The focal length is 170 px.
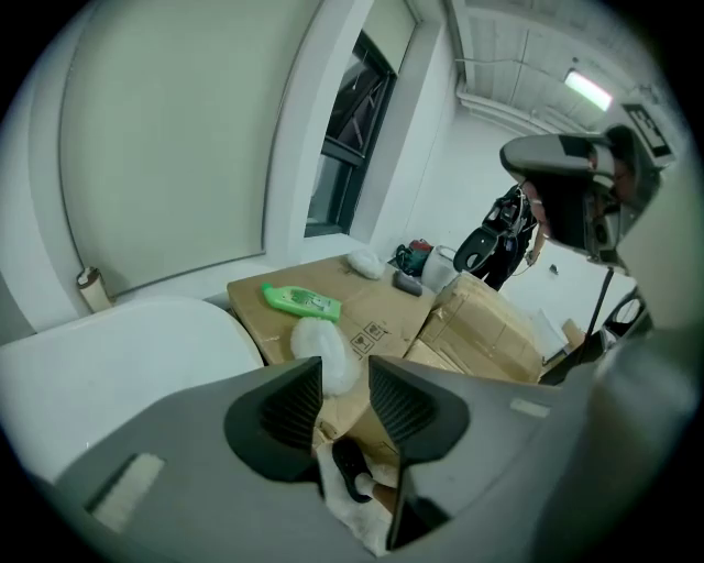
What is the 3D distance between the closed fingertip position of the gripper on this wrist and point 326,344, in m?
0.228

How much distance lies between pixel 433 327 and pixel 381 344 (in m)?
0.287

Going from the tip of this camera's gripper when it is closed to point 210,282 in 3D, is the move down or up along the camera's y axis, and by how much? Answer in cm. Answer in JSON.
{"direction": "up", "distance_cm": 4.0}

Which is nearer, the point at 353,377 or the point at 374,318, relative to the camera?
the point at 353,377

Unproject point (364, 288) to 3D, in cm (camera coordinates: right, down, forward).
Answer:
(6.7, 3.8, 63.5)

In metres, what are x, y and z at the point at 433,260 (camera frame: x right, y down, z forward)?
(1.155, -0.250, 2.060)

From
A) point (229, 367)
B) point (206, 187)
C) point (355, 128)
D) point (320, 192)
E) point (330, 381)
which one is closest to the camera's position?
point (330, 381)

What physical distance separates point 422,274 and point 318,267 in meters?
2.013

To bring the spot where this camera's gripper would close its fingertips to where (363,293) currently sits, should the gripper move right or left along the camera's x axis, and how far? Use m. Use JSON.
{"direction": "right", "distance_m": 0.053}

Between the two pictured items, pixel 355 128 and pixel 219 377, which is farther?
pixel 355 128

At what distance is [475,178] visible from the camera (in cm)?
179.7

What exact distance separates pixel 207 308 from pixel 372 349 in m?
0.472

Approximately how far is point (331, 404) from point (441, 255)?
7.620 ft

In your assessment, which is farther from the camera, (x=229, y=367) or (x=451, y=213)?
(x=451, y=213)

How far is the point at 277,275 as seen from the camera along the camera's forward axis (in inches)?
21.63

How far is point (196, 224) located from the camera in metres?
0.501

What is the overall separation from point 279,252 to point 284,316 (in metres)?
0.438

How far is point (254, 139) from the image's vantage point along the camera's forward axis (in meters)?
0.494

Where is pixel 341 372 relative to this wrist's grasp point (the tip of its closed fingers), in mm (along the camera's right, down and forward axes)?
(-18, 120, 174)

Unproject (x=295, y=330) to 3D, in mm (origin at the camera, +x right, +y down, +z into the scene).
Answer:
(-115, 115, 351)

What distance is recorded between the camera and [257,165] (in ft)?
1.883

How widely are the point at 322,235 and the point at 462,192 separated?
2.154m

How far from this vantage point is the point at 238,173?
52.9cm

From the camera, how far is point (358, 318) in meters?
0.493

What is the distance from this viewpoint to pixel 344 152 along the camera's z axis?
3.305 feet

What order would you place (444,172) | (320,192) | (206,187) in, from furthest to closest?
(444,172) > (320,192) > (206,187)

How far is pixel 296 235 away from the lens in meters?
0.725
